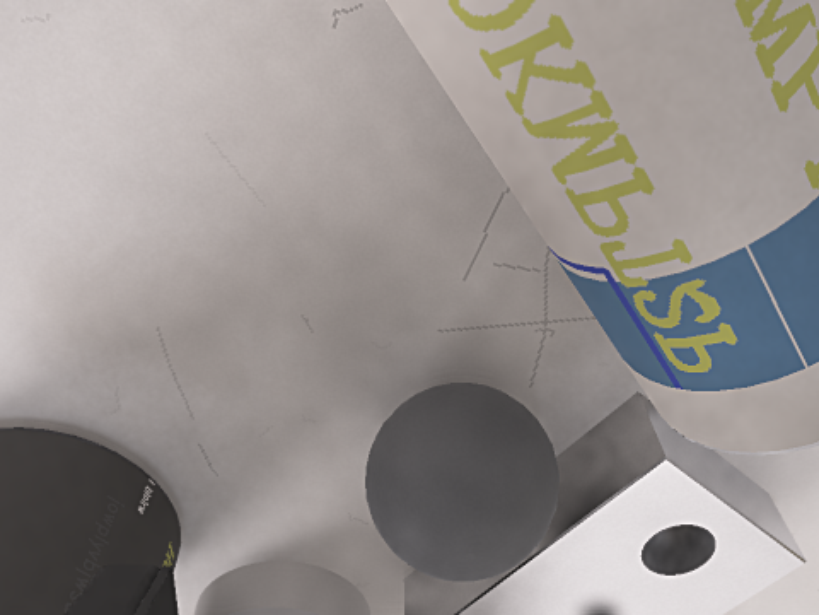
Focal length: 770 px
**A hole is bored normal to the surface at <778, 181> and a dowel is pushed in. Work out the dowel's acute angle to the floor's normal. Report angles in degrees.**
~13 degrees

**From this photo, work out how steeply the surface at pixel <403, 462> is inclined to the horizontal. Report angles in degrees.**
~64 degrees

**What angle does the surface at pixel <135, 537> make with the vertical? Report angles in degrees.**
~0 degrees

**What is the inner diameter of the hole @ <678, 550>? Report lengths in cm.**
~1.8 cm

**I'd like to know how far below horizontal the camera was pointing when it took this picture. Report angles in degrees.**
~58 degrees

